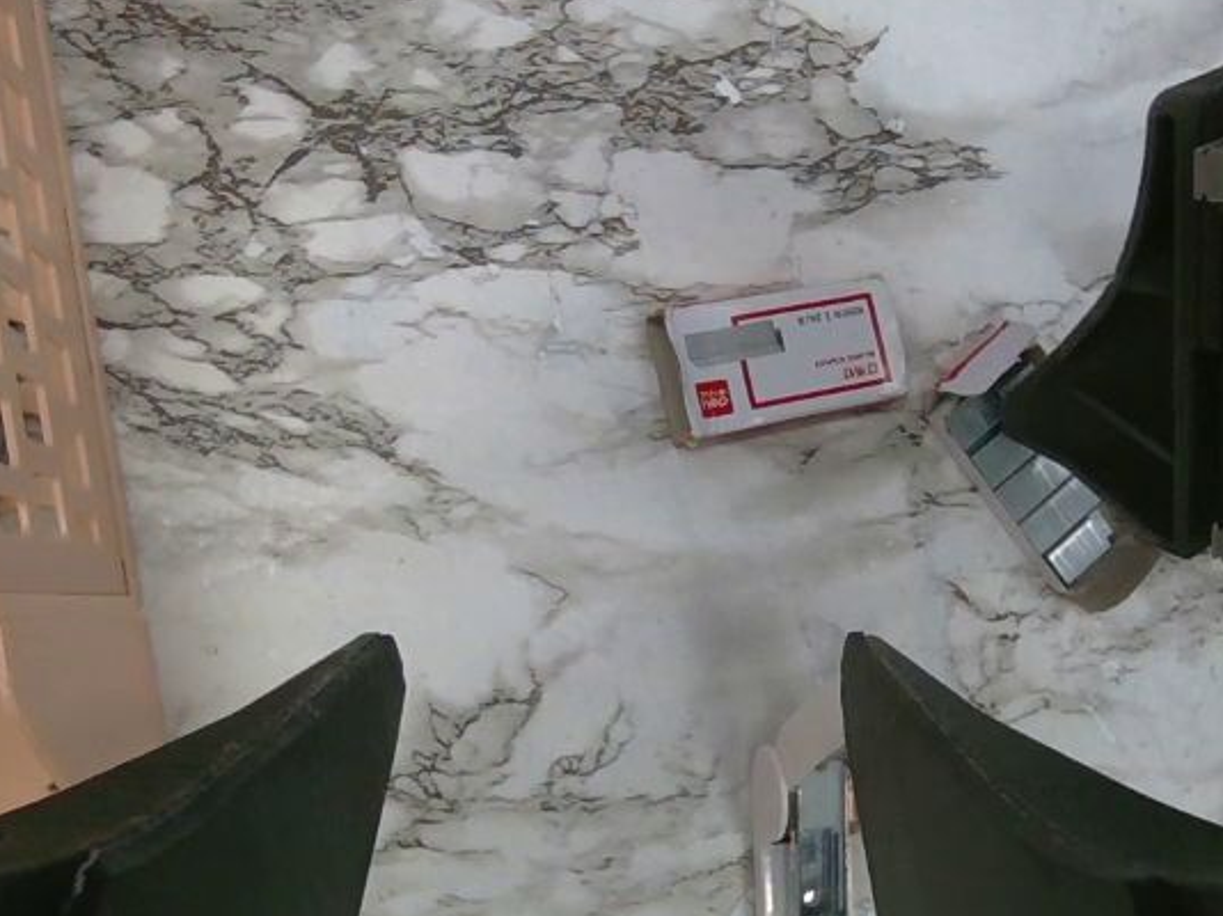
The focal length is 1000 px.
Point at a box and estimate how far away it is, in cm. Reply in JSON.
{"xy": [775, 358], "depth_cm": 27.9}
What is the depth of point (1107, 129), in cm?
32.8
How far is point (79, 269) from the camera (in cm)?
24.9
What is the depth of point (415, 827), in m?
0.265
